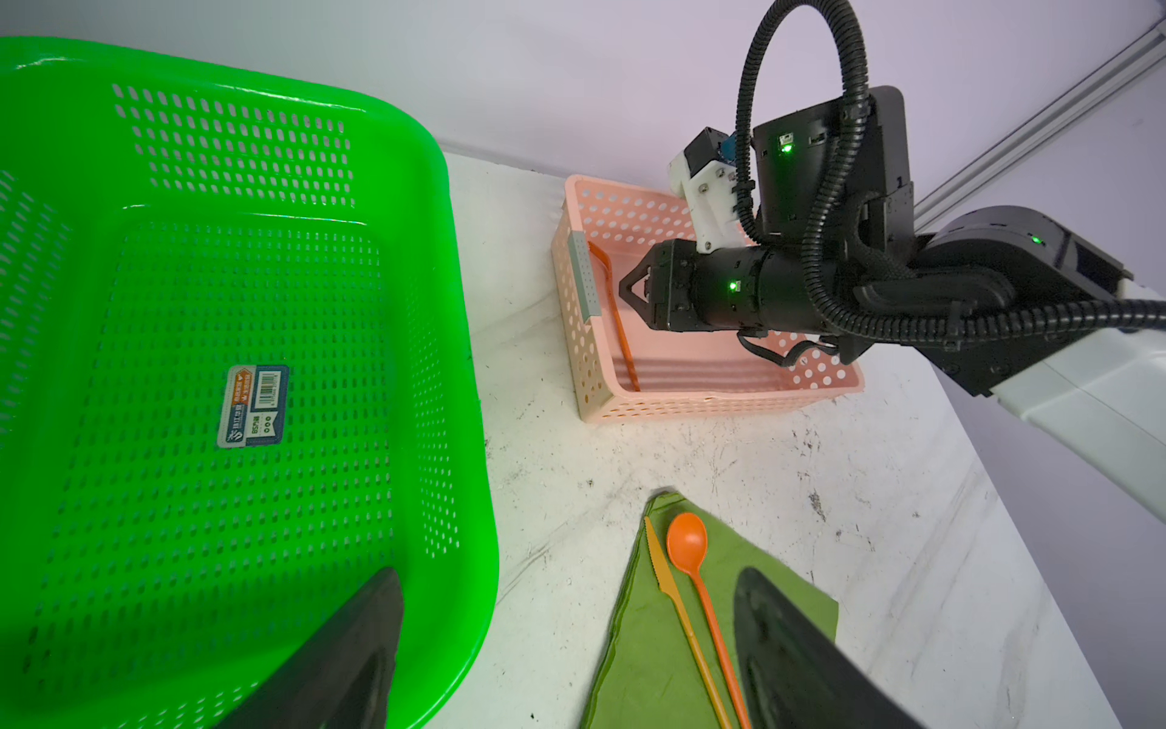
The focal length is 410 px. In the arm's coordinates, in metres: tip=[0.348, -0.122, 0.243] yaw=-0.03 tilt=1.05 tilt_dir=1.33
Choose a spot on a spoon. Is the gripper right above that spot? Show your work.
Spoon: pixel (686, 530)
Spot straight below the gripper: (475, 614)
Offset right in the picture ≈ 0.181 m
Offset up in the picture ≈ 0.059 m
Picture right, in the arm's axes = (cos(yaw), sin(yaw)) = (cos(-0.03), sin(-0.03)) = (1.000, -0.030)
Picture up, in the arm's axes = (-sin(yaw), cos(yaw)) = (0.030, 1.000)
Move = offset right · picture right + offset up · picture up = 0.181 · (1.000, -0.030) + 0.059 · (0.030, 1.000) = (0.183, 0.054) m
Target = tip + move = (0.348, -0.122) + (0.183, 0.054) = (0.531, -0.068) m
Distance to move = √(0.183² + 0.054²) = 0.191 m
Lined up (within 0.02 m)? 0.191 ≥ 0.02, so no
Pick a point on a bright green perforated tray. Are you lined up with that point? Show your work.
Bright green perforated tray: pixel (228, 219)
Spot straight below the gripper: (475, 614)
Offset right in the picture ≈ -0.212 m
Offset up in the picture ≈ 0.256 m
Picture right, in the arm's axes = (cos(yaw), sin(yaw)) = (cos(-0.03), sin(-0.03)) = (1.000, -0.030)
Picture up, in the arm's axes = (-sin(yaw), cos(yaw)) = (0.030, 1.000)
Move = offset right · picture right + offset up · picture up = -0.212 · (1.000, -0.030) + 0.256 · (0.030, 1.000) = (-0.204, 0.262) m
Target = tip + move = (0.348, -0.122) + (-0.204, 0.262) = (0.144, 0.140) m
Distance to move = √((-0.204)² + 0.262²) = 0.332 m
Lined up (within 0.02 m)? 0.332 ≥ 0.02, so no
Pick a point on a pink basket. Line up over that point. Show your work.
Pink basket: pixel (698, 373)
Spot straight below the gripper: (475, 614)
Offset right in the picture ≈ 0.228 m
Offset up in the picture ≈ 0.213 m
Picture right, in the arm's axes = (cos(yaw), sin(yaw)) = (cos(-0.03), sin(-0.03)) = (1.000, -0.030)
Picture up, in the arm's axes = (-sin(yaw), cos(yaw)) = (0.030, 1.000)
Move = offset right · picture right + offset up · picture up = 0.228 · (1.000, -0.030) + 0.213 · (0.030, 1.000) = (0.234, 0.206) m
Target = tip + move = (0.348, -0.122) + (0.234, 0.206) = (0.582, 0.084) m
Distance to move = √(0.234² + 0.206²) = 0.312 m
Lined up before moving (within 0.02 m)? 0.312 ≥ 0.02, so no
